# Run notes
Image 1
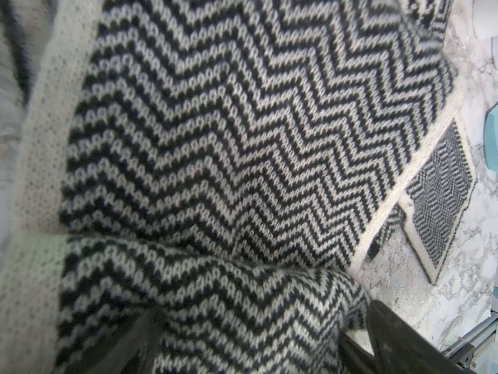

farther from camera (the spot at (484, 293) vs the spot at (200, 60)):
the spot at (484, 293)
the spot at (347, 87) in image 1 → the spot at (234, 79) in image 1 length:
6.9 cm
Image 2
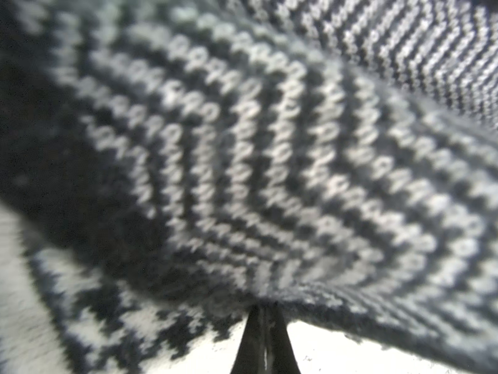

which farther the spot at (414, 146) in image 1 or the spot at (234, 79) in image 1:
the spot at (414, 146) in image 1
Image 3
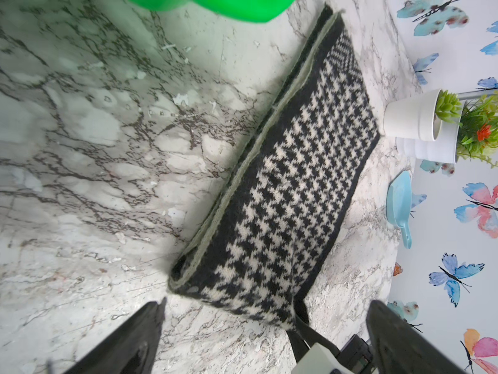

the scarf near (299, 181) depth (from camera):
25.1 cm
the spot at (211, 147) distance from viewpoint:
19.3 cm
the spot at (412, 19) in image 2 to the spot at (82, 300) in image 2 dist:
16.1 cm
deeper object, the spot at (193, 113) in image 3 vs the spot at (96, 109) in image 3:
the spot at (193, 113) in image 3
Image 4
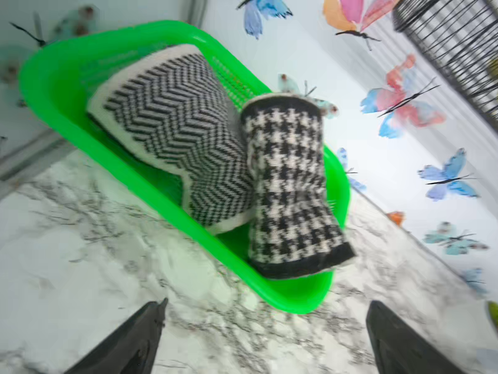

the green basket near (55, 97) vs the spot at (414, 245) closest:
the green basket near (55, 97)
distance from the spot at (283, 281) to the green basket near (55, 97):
29.2 cm
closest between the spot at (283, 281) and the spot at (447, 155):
the spot at (283, 281)
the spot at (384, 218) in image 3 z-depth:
53.3 cm
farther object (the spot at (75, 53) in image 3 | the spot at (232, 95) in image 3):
the spot at (232, 95) in image 3
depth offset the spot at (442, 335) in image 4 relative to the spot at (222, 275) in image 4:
15.1 cm
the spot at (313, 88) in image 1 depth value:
11.9 cm
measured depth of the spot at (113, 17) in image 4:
31.7 cm
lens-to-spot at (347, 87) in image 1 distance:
12.4 cm
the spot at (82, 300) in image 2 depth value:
8.1 cm
